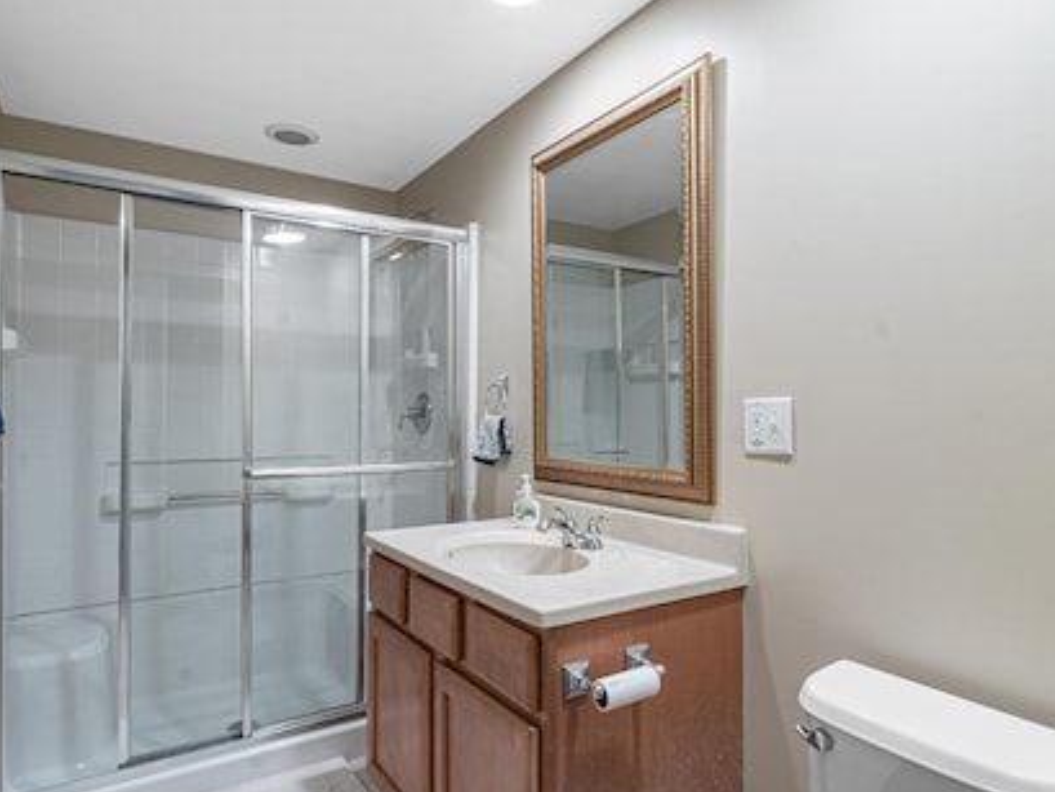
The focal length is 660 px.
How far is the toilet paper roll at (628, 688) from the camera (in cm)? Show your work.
Endpoints: (591, 698), (664, 674)
Physical span ≈ 13.9 cm
Apparent span = √((664 - 591)² + (698 - 674)²) = 77 px
Depth = focal length · physical span / apparent span = 660 · 13.9 / 77 = 119.1 cm
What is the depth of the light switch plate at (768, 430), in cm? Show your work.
Endpoints: (769, 396), (769, 457)
Physical span ≈ 13.4 cm
Apparent span = 457 - 396 = 61 px
Depth = focal length · physical span / apparent span = 660 · 13.4 / 61 = 145.0 cm
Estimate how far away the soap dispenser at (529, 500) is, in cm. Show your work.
Endpoints: (527, 473), (527, 526)
Physical span ≈ 16.7 cm
Apparent span = 526 - 473 = 53 px
Depth = focal length · physical span / apparent span = 660 · 16.7 / 53 = 208.0 cm
